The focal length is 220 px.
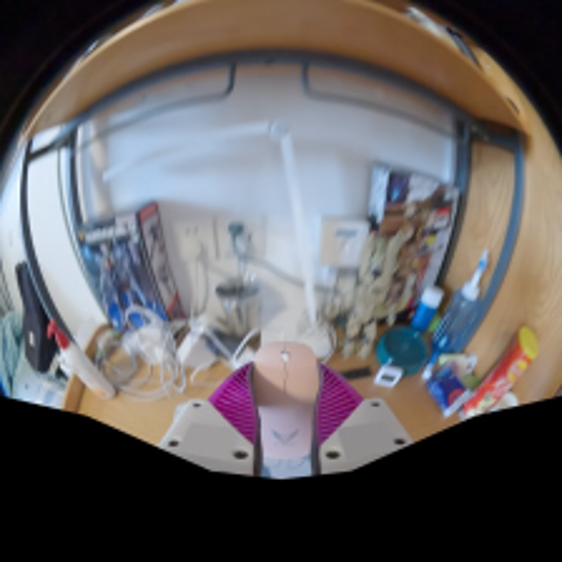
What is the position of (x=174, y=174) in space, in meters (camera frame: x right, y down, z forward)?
(-0.203, -0.200, 0.344)

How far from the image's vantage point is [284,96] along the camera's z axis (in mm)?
282

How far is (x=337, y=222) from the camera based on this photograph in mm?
372

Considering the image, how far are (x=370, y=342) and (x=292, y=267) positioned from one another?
0.752 ft

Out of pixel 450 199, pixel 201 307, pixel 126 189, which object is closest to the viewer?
pixel 450 199

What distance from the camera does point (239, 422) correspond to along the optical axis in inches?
3.20

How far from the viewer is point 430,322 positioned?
0.430 meters

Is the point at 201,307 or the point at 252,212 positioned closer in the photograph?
the point at 252,212

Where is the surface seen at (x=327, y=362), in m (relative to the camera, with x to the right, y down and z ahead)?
(0.094, 0.168, 0.422)

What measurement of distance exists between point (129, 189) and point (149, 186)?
0.054 m

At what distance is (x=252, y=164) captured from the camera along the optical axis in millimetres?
351

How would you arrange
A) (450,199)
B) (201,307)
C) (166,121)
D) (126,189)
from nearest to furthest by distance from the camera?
(166,121) < (450,199) < (126,189) < (201,307)

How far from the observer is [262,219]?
40.9 centimetres

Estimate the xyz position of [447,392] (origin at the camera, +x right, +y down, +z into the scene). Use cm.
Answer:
(33.6, 22.7, 29.5)

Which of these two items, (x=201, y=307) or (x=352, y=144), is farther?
(x=201, y=307)

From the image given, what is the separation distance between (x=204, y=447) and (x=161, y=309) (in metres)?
0.415

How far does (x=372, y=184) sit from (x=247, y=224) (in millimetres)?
256

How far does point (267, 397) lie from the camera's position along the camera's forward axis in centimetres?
13.1

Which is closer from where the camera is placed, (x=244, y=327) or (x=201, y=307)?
(x=244, y=327)

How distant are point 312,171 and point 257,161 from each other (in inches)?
4.00

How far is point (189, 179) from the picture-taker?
1.159ft

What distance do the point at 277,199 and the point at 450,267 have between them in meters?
0.469

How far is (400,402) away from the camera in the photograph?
0.325 metres
